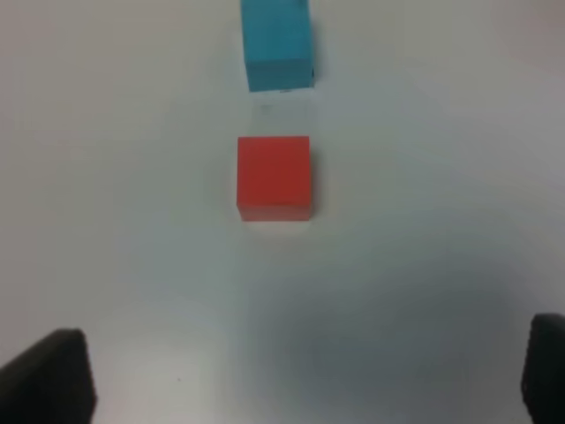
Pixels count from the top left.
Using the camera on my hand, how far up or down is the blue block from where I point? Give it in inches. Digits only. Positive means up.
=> +2.0
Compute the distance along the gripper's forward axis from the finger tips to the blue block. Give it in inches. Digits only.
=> 9.2
